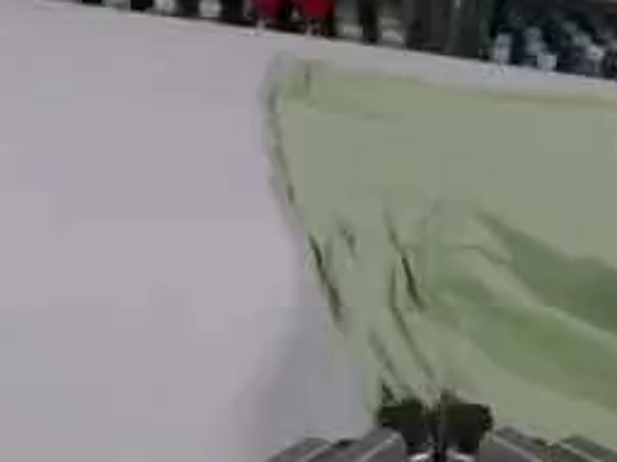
Prompt: Is the spot at (x=347, y=18) more in the foreground than the spot at (x=105, y=380)? True or false?
Response: false

Prompt: please estimate depth for the spot at (x=146, y=30)
[cm]
Response: about 51.0 centimeters

Prompt: State how much farther from the camera the spot at (x=165, y=95) is than the spot at (x=197, y=390). [cm]
Response: about 18.2 centimeters

